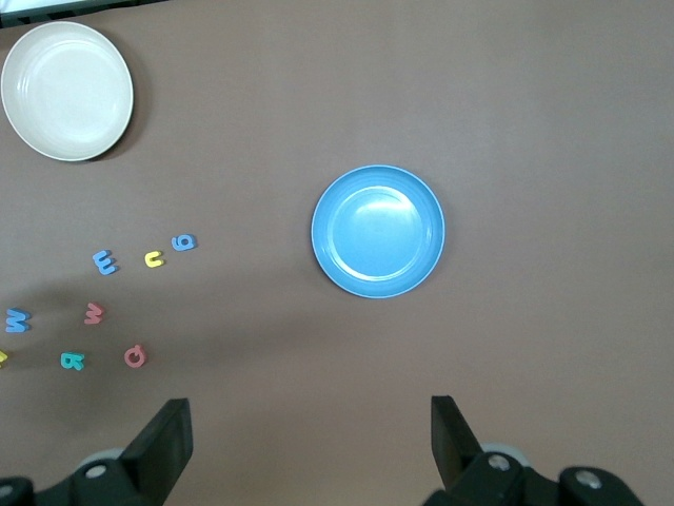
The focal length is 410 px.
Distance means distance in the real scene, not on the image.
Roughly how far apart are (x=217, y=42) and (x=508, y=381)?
2.251 ft

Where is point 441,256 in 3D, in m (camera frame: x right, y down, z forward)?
(0.157, 0.003, 0.627)

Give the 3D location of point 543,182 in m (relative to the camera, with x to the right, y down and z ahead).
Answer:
(0.308, -0.108, 0.609)

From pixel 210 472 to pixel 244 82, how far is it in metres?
0.631

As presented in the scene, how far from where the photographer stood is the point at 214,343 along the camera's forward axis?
65.4 cm

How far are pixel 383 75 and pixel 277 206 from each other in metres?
0.251

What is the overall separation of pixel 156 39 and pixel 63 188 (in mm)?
271

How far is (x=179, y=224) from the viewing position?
63.5 cm

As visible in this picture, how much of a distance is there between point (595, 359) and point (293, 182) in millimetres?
547

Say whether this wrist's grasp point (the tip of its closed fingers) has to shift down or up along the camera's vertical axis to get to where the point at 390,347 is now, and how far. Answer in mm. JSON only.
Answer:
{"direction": "down", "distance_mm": 86}

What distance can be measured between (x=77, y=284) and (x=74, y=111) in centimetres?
26.9

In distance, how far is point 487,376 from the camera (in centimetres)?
64.3

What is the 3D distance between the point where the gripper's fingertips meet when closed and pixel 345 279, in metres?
0.458

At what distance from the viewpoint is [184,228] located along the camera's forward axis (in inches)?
25.04

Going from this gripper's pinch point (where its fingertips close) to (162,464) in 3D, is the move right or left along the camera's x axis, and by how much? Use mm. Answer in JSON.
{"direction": "left", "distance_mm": 44}

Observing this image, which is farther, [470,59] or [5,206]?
[5,206]

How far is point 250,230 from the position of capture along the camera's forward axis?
63.3cm

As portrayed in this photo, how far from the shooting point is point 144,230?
25.12 inches

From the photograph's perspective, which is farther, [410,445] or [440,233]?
[410,445]

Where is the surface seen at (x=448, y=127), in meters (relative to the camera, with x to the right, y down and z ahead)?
(0.162, -0.190, 0.607)

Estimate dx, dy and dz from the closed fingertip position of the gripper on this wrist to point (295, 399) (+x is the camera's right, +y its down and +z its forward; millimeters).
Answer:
(-60, 174, 494)

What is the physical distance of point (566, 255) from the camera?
2.032ft

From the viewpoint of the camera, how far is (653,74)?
1.926ft

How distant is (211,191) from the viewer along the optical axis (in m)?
0.629
